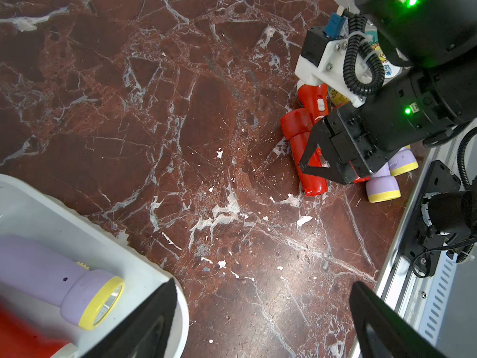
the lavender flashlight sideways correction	left by 20.4 cm
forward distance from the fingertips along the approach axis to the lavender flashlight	7.0 cm
